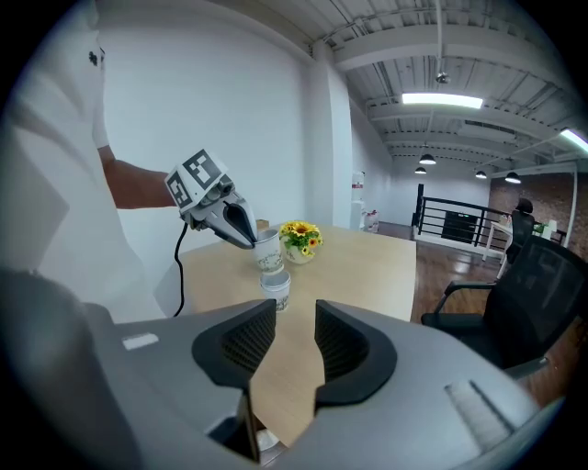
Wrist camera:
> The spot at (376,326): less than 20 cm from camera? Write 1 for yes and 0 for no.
1
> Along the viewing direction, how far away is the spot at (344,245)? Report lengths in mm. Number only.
725
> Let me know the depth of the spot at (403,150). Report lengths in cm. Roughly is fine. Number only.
377
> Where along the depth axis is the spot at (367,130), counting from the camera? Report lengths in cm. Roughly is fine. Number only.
248
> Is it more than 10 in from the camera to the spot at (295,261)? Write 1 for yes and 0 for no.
1
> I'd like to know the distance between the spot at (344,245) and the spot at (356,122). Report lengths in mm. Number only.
2751
